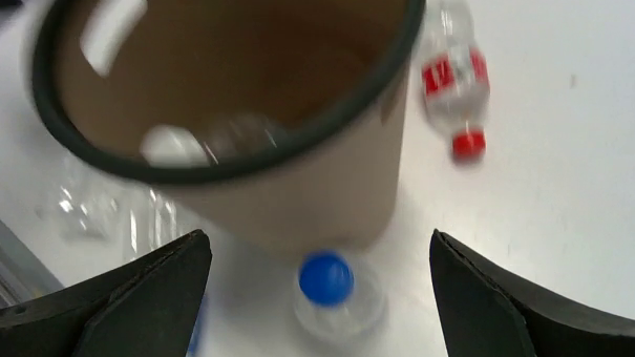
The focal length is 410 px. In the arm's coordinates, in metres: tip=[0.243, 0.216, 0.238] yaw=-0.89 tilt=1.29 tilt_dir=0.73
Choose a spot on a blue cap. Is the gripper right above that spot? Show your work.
Blue cap: pixel (325, 276)
Spot straight below the gripper: (350, 286)
Error right in the picture ≈ -0.013 m
Error up in the picture ≈ 0.004 m
Picture right, in the arm's axes = (cos(yaw), sin(yaw)) = (cos(-0.89), sin(-0.89)) = (0.629, -0.777)
Picture up, in the arm's axes = (-sin(yaw), cos(yaw)) = (0.777, 0.629)
Move = error right · picture right + error up · picture up = -0.013 · (0.629, -0.777) + 0.004 · (0.777, 0.629) = (-0.005, 0.013) m
New position = tip + move = (0.243, 0.216) + (-0.005, 0.013) = (0.238, 0.229) m
Distance to move = √((-0.005)² + 0.013²) = 0.014 m
Lined up (within 0.02 m)? 0.014 < 0.02, so yes
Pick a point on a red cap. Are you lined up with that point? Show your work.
Red cap: pixel (467, 142)
Spot straight below the gripper: (350, 286)
Error right in the picture ≈ 0.095 m
Error up in the picture ≈ 0.154 m
Picture right, in the arm's axes = (cos(yaw), sin(yaw)) = (cos(-0.89), sin(-0.89)) = (0.629, -0.777)
Picture up, in the arm's axes = (-sin(yaw), cos(yaw)) = (0.777, 0.629)
Move = error right · picture right + error up · picture up = 0.095 · (0.629, -0.777) + 0.154 · (0.777, 0.629) = (0.179, 0.023) m
New position = tip + move = (0.243, 0.216) + (0.179, 0.023) = (0.422, 0.239) m
Distance to move = √(0.179² + 0.023²) = 0.180 m
Lined up (within 0.02 m)? 0.180 ≥ 0.02, so no
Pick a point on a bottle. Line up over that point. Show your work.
Bottle: pixel (456, 84)
Spot straight below the gripper: (350, 286)
Error right in the picture ≈ 0.087 m
Error up in the picture ≈ 0.203 m
Picture right, in the arm's axes = (cos(yaw), sin(yaw)) = (cos(-0.89), sin(-0.89)) = (0.629, -0.777)
Picture up, in the arm's axes = (-sin(yaw), cos(yaw)) = (0.777, 0.629)
Move = error right · picture right + error up · picture up = 0.087 · (0.629, -0.777) + 0.203 · (0.777, 0.629) = (0.212, 0.060) m
New position = tip + move = (0.243, 0.216) + (0.212, 0.060) = (0.455, 0.276) m
Distance to move = √(0.212² + 0.060²) = 0.220 m
Lined up to begin with (within 0.02 m)? 0.220 ≥ 0.02, so no
